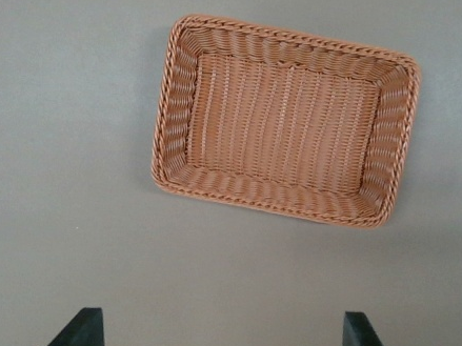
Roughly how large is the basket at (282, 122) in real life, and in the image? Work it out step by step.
Real size ~ 34.4 cm
Opposite edges: (160, 98), (408, 146)
Size in pixels = sqrt((408 - 160)**2 + (146 - 98)**2) = 253 px
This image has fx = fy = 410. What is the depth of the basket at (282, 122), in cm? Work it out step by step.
Depth = focal length * real size / size in pixels = 410 * 34.4 / 253 = 55.7 cm
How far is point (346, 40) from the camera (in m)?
0.602
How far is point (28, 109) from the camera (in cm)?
62.5
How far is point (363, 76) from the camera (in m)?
0.597
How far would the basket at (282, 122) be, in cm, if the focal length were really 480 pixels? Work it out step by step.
Depth = focal length * real size / size in pixels = 480 * 34.4 / 253 = 65.3 cm
